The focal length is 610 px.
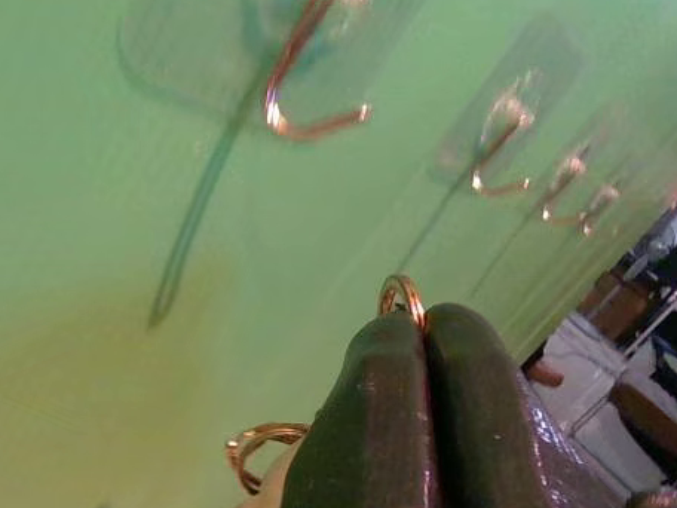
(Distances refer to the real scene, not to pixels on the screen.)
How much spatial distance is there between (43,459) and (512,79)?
6.44 inches

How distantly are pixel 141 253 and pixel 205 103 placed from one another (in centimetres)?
3.5

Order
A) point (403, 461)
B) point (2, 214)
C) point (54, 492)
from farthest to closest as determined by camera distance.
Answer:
point (54, 492)
point (2, 214)
point (403, 461)

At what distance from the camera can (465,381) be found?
0.073m

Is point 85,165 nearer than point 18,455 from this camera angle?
Yes

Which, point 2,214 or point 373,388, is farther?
point 2,214

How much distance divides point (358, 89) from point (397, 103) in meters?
0.017

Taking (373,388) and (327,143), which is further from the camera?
(327,143)

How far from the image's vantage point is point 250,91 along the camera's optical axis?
0.114 m

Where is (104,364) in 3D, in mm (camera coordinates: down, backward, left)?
(25, -140, 53)

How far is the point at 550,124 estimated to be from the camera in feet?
0.721

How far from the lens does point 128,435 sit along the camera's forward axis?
16.6 cm

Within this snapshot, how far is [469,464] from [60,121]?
75 millimetres

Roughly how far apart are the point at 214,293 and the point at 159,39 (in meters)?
0.070

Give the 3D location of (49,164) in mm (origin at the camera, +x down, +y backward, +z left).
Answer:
(-14, -96, 45)

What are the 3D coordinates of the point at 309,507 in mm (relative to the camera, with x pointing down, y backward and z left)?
(26, -61, 3)

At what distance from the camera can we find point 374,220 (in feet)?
0.599

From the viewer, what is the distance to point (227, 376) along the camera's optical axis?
0.183 m

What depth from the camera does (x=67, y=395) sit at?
138 millimetres

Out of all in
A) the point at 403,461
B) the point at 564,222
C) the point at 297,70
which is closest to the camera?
the point at 403,461

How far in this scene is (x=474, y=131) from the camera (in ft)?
0.610

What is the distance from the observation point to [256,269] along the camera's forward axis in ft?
0.510

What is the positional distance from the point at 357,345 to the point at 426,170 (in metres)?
0.103
